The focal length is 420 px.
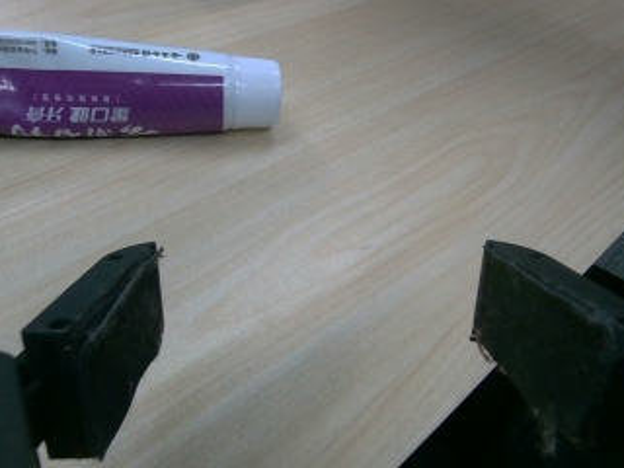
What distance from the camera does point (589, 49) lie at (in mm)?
288

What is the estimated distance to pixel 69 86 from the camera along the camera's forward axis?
0.488 feet

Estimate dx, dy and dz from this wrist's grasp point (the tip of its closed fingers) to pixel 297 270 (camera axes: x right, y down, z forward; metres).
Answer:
(-0.008, 0.005, 0.036)

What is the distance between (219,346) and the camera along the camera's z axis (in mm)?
129

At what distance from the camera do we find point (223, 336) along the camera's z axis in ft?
0.429

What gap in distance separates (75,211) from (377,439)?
124 millimetres

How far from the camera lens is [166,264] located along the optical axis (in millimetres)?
140

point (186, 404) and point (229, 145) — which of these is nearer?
point (186, 404)

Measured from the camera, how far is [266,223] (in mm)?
158

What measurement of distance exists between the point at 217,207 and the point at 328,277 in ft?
0.161

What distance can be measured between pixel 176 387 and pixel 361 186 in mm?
105

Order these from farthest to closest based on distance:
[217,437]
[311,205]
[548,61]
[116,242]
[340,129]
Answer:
[548,61] → [340,129] → [311,205] → [116,242] → [217,437]

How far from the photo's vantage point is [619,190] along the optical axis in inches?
8.27

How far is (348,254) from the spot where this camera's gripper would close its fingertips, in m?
0.045

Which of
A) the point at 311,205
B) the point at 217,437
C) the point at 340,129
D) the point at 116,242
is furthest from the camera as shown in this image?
the point at 340,129

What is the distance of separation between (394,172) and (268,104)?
6.2 centimetres

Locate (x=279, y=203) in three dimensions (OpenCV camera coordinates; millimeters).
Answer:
(-13, -12, 164)

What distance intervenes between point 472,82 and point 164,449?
9.03 inches

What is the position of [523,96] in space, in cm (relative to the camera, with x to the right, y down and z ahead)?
(11.7, -7.6, 24.0)

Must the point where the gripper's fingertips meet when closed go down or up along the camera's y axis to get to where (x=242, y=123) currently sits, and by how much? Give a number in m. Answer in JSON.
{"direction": "up", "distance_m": 0.053}

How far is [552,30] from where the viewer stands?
294 millimetres

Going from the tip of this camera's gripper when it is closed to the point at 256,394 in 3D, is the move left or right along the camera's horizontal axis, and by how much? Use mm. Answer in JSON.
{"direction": "left", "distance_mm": 19}

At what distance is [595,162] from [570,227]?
2.09 inches

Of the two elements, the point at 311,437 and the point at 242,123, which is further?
the point at 242,123

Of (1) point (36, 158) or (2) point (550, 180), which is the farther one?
(2) point (550, 180)

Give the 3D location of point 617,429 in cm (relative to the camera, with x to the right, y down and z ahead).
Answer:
(4.6, 3.0, 6.7)

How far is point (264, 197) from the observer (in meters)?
0.164
